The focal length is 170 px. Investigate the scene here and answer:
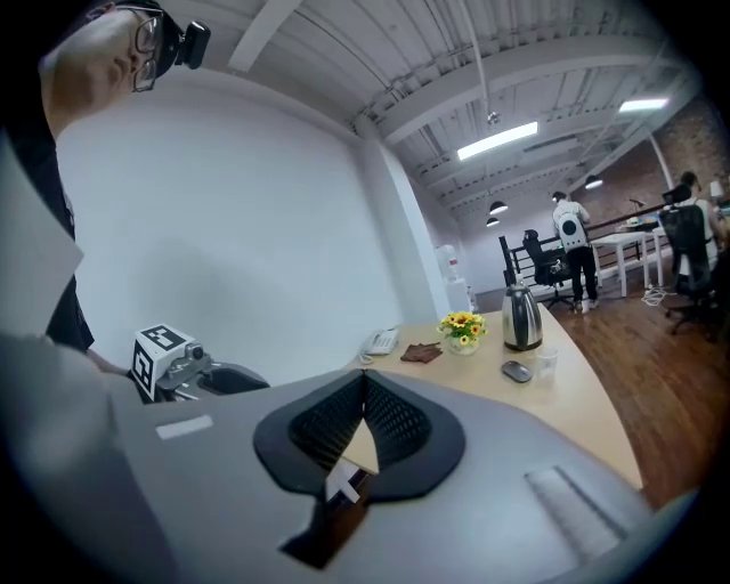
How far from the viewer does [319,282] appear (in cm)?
92.2

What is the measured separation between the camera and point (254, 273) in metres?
0.670

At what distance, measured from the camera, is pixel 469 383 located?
0.453 metres

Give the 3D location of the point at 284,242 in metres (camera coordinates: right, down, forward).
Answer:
(-0.407, -0.229, 0.808)

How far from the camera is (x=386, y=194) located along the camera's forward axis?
1.504m

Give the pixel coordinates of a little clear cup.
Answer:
(546, 363)

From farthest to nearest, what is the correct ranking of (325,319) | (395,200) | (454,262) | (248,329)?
(454,262) > (395,200) > (325,319) > (248,329)

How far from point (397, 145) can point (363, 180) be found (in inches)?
55.52

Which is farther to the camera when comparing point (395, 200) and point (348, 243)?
point (395, 200)

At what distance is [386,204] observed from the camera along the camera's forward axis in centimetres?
152.1

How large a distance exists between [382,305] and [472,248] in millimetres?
5263

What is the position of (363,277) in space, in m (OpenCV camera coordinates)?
(-0.013, -0.069, 1.205)

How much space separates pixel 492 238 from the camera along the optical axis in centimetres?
466.8

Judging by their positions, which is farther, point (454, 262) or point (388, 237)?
point (454, 262)

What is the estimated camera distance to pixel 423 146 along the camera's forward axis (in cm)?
225.8

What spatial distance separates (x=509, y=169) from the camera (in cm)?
316.8

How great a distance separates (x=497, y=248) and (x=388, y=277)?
524.7 centimetres

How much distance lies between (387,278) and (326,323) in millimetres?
717
